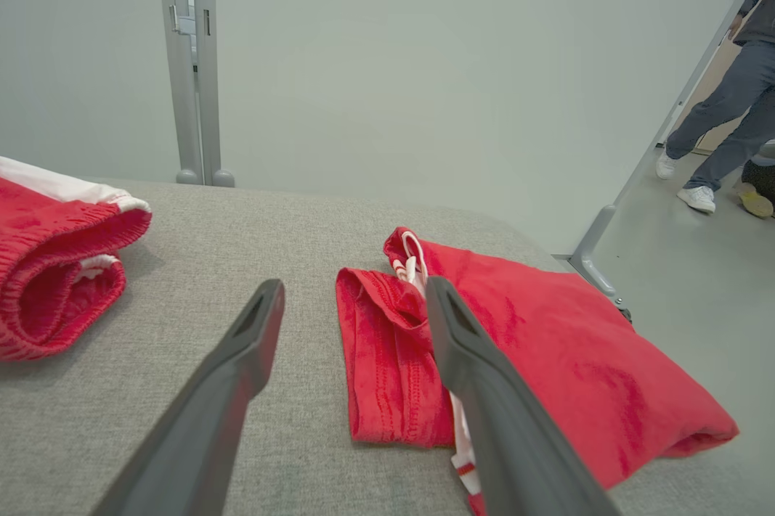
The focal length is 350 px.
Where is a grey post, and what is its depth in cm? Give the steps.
Location: (197, 95)
Edges: (171, 95), (218, 91)
Apparent size = √((218 - 171)² + (95 - 91)²) = 47 px
Physical size ≈ 6.6 cm
Distance = focal length · physical size / apparent size = 350 · 6.6 / 47 = 49.1 cm
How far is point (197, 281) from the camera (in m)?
0.236
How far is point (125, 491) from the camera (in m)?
0.053
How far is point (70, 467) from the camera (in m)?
0.139
